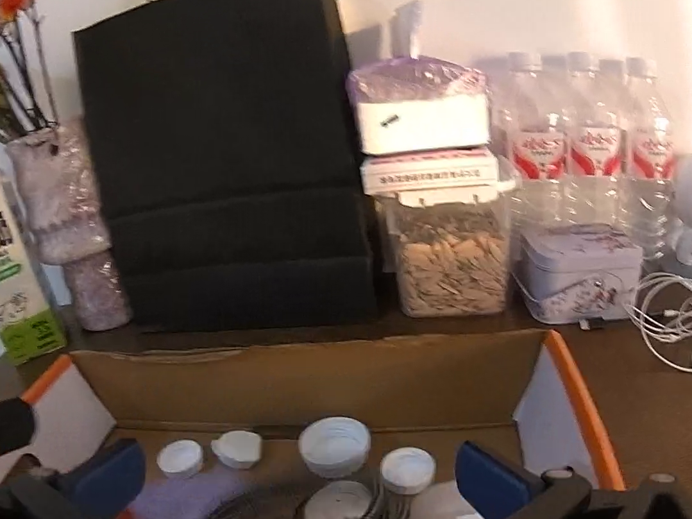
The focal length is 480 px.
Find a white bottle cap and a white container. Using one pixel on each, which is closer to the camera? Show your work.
White bottle cap: pixel (408, 468), depth ≈ 26.0 cm
White container: pixel (580, 271), depth ≈ 34.5 cm
Depths: 26.0 < 34.5
Answer: white bottle cap
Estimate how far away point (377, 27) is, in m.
0.40
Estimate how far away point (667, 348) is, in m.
0.30
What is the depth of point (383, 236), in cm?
41.6
